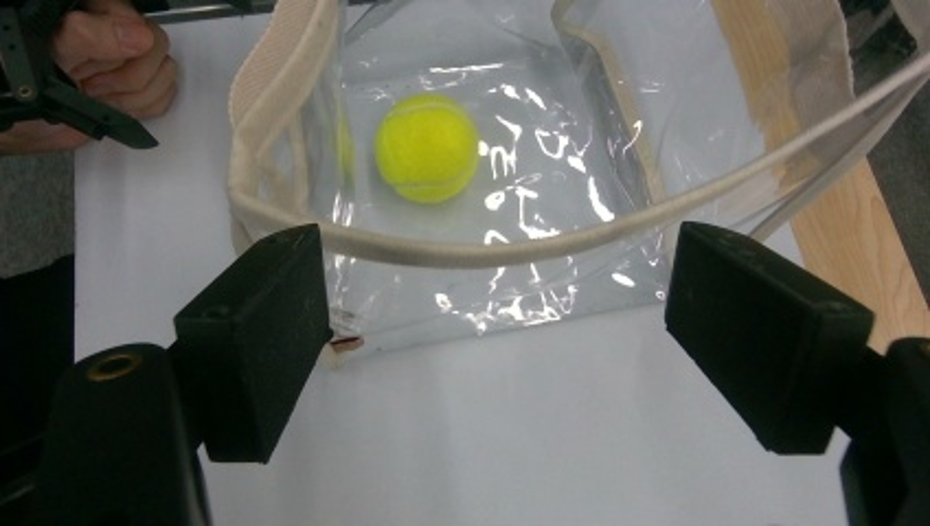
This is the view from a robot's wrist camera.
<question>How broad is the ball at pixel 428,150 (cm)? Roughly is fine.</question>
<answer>About 6 centimeters across.</answer>
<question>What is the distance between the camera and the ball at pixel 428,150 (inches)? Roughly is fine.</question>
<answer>11 inches.</answer>
